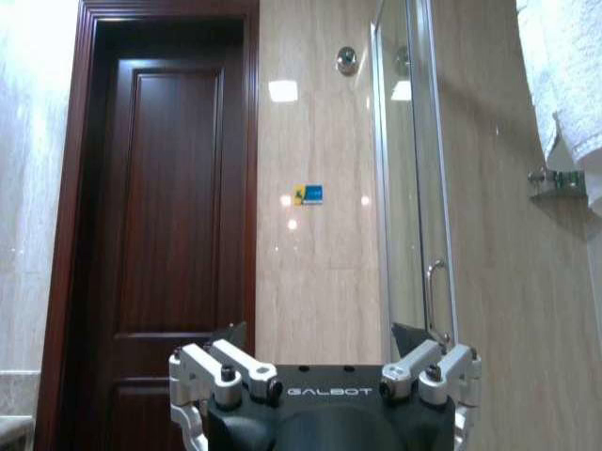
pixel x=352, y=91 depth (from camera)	1.36m
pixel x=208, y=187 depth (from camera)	1.39m
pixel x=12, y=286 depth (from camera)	1.23m
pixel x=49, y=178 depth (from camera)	1.29m
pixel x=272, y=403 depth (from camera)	0.12m
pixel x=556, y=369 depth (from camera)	1.17m
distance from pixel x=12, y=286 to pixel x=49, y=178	0.35m
